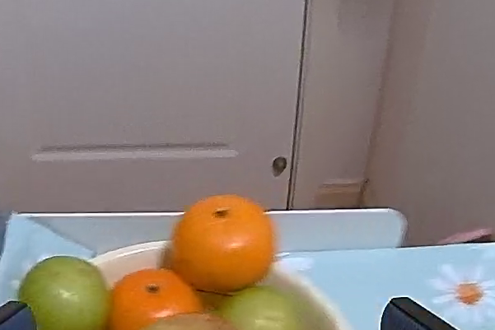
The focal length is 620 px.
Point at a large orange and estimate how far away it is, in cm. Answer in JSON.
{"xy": [223, 244], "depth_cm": 33.6}
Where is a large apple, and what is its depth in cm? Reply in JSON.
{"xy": [67, 295], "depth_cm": 30.8}
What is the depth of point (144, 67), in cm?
129.9
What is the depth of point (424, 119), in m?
1.10
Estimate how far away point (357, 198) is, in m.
1.55
